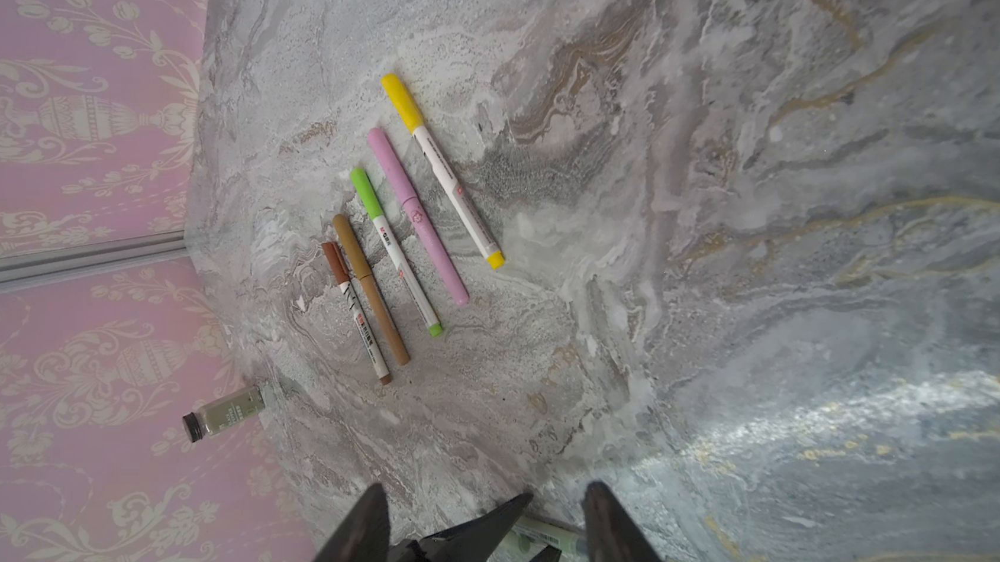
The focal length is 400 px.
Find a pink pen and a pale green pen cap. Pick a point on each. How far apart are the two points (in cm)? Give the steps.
Pink pen: at (380, 143), depth: about 28.9 cm
Pale green pen cap: at (360, 180), depth: about 32.0 cm
Gap in the image plane: about 3.0 cm
Depth gap = 32.0 - 28.9 = 3.1 cm
Straight-line distance = sqrt(gap in the image plane^2 + depth gap^2) = sqrt(3.0^2 + 3.1^2) = 4.3 cm
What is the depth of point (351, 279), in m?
0.39
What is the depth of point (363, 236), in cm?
35.4
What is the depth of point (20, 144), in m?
0.51
